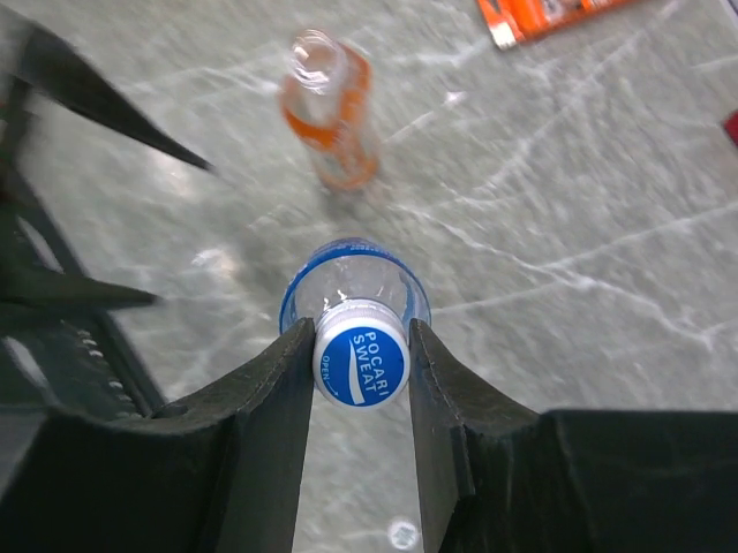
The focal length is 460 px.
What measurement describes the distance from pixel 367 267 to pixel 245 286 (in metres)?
0.316

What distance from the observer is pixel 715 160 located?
1.522 ft

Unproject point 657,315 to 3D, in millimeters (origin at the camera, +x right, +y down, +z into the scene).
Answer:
(290, 43, 466)

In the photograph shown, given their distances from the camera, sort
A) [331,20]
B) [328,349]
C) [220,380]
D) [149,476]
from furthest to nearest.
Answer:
[331,20] > [328,349] > [220,380] > [149,476]

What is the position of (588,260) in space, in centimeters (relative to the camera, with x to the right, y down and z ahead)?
(21.7, -1.3, 46.5)

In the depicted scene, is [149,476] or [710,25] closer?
[149,476]

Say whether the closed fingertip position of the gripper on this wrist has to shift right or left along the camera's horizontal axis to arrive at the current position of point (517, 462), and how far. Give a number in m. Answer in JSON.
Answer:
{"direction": "right", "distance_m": 0.018}

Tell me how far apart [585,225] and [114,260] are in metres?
0.487

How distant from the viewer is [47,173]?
465 millimetres

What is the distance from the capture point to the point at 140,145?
46.4 cm

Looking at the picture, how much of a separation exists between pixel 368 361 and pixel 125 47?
487 millimetres

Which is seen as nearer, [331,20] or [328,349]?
[328,349]

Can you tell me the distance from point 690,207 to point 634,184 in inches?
2.47

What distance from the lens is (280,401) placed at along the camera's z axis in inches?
3.77

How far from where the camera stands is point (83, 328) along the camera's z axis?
467mm

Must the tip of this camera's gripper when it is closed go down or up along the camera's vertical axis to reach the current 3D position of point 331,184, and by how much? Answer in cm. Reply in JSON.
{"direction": "up", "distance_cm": 10.5}

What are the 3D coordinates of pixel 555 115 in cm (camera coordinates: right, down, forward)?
(18.2, -16.2, 46.3)

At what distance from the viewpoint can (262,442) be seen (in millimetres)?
82

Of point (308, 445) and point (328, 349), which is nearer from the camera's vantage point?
point (328, 349)

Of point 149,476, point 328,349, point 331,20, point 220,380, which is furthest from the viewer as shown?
point 331,20

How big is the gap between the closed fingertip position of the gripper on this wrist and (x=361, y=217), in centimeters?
32.4

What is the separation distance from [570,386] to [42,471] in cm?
49.8

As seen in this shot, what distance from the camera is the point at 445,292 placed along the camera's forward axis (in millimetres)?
465

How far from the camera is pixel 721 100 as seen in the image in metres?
0.463

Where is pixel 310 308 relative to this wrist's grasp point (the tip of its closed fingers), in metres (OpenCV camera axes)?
(-0.021, -0.005, 0.027)

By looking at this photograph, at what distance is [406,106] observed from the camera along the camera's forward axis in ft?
1.518

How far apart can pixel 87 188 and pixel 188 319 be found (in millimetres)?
172
